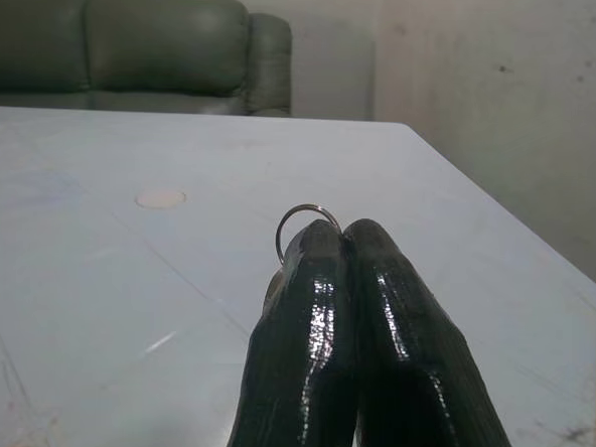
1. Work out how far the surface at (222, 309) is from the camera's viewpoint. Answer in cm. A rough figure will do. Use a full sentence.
From the lens, the surface at (222, 309) is about 27 centimeters away.
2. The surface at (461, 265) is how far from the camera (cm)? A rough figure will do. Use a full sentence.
The surface at (461, 265) has a depth from the camera of 34 centimeters.
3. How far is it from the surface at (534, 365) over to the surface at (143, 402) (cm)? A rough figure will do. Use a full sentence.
The segment joining the surface at (534, 365) and the surface at (143, 402) has a length of 23 centimeters.
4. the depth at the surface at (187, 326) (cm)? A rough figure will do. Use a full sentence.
Along the camera's viewing axis, the surface at (187, 326) is 25 centimeters out.
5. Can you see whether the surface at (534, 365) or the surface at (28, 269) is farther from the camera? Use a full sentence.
Of the surface at (534, 365) and the surface at (28, 269), the one farther from the camera is the surface at (28, 269).
